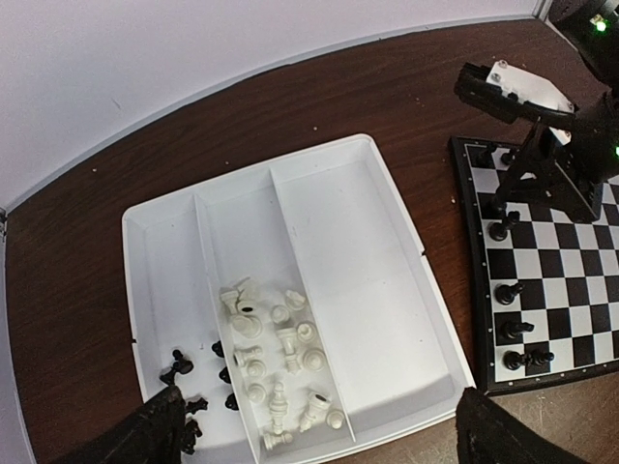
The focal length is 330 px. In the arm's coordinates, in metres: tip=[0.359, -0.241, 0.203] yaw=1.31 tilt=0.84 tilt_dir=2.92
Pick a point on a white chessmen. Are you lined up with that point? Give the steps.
White chessmen: at (319, 403)
Going straight down, the gripper lands at: (330, 389)
Offset right in the picture ~ -0.009 m
Offset up in the picture ~ -0.012 m
Picture right, in the arm's axes = (cos(yaw), sin(yaw)) = (cos(1.31), sin(1.31)) = (0.258, 0.966)
Picture up, in the arm's axes = (-sin(yaw), cos(yaw)) = (-0.966, 0.258)
Move = offset right * picture right + offset up * picture up = -0.009 * (0.258, 0.966) + (-0.012) * (-0.966, 0.258) = (0.009, -0.012) m
New position = tip + move = (0.359, -0.241) + (0.009, -0.012) = (0.368, -0.253) m
Length of the move = sqrt(0.009**2 + (-0.012)**2) = 0.015 m
Lined up (within 0.02 m)? 0.015 < 0.02, so yes
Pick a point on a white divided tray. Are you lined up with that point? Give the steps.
White divided tray: at (312, 221)
Going straight down, the gripper lands at: (330, 389)
Offset right in the picture ~ -0.018 m
Offset up in the picture ~ 0.159 m
Picture right, in the arm's axes = (cos(yaw), sin(yaw)) = (cos(1.31), sin(1.31)) = (0.258, 0.966)
Picture up, in the arm's axes = (-sin(yaw), cos(yaw)) = (-0.966, 0.258)
Move = offset right * picture right + offset up * picture up = -0.018 * (0.258, 0.966) + 0.159 * (-0.966, 0.258) = (-0.158, 0.024) m
New position = tip + move = (0.359, -0.241) + (-0.158, 0.024) = (0.201, -0.217) m
Length of the move = sqrt((-0.158)**2 + 0.024**2) = 0.160 m
Lined up (within 0.02 m)? 0.160 >= 0.02, so no
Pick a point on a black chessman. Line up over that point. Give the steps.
Black chessman: at (499, 229)
Going straight down, the gripper lands at: (330, 389)
Offset right in the picture ~ 0.169 m
Offset up in the picture ~ 0.140 m
Picture right, in the arm's axes = (cos(yaw), sin(yaw)) = (cos(1.31), sin(1.31)) = (0.258, 0.966)
Picture up, in the arm's axes = (-sin(yaw), cos(yaw)) = (-0.966, 0.258)
Move = offset right * picture right + offset up * picture up = 0.169 * (0.258, 0.966) + 0.140 * (-0.966, 0.258) = (-0.092, 0.199) m
New position = tip + move = (0.359, -0.241) + (-0.092, 0.199) = (0.267, -0.042) m
Length of the move = sqrt((-0.092)**2 + 0.199**2) = 0.219 m
Lined up before moving (within 0.02 m)? 0.219 >= 0.02, so no
